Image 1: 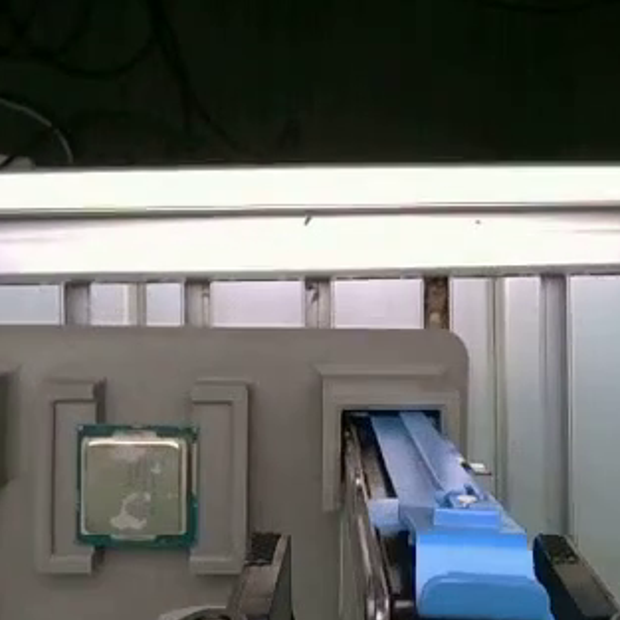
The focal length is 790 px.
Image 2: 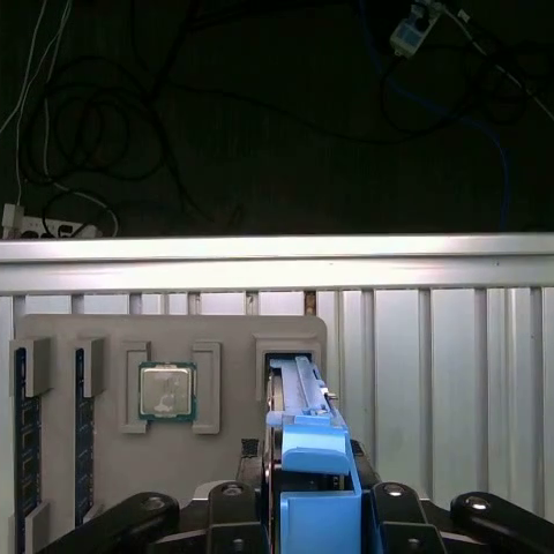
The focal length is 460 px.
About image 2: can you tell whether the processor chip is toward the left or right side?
left
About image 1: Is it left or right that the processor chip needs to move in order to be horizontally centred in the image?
right
